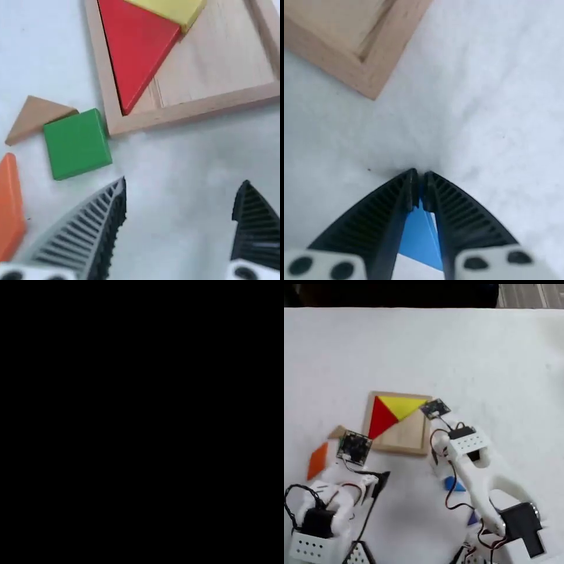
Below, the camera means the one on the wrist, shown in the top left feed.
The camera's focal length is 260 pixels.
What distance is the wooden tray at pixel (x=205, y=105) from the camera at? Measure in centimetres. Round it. 15 centimetres.
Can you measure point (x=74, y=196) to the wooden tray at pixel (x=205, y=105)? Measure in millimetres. 91 millimetres.
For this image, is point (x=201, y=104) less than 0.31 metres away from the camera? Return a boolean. True
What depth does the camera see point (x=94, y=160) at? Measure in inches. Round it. 6 inches.
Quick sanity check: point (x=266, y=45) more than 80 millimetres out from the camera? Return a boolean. True
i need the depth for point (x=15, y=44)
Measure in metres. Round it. 0.19 metres.
